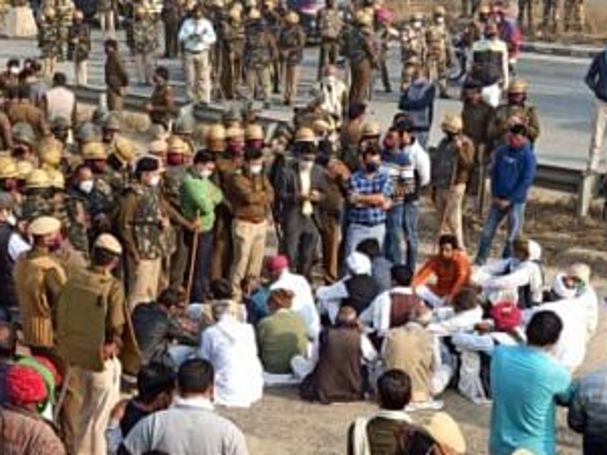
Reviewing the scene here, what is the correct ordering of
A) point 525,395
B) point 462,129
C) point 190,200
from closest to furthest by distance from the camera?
point 525,395
point 190,200
point 462,129

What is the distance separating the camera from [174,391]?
5.99 metres

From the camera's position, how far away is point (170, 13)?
26371 millimetres

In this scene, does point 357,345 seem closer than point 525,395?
No

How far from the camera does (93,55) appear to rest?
29.2 m

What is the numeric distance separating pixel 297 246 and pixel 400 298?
248 cm

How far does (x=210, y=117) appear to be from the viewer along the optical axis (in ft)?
64.0

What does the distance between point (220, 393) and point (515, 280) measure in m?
2.75

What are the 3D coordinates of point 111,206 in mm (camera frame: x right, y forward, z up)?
(-1620, 10896, 176)

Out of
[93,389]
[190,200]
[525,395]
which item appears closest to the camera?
[525,395]

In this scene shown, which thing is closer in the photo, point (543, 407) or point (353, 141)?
point (543, 407)

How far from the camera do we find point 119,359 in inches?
347

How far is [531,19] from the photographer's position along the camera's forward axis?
3207cm

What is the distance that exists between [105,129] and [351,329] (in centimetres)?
504

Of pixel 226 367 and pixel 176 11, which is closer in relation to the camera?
pixel 226 367

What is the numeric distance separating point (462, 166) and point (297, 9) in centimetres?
1472

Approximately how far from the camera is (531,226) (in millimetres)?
14595

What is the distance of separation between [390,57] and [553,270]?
1537cm

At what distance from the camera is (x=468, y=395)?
10018 mm

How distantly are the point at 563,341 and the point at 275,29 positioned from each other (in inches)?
528

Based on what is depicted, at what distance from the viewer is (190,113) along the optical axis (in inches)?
724

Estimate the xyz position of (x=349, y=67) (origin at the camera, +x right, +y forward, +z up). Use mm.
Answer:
(752, 20388, 2570)

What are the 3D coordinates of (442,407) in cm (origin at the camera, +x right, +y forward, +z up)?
(110, 988, -143)
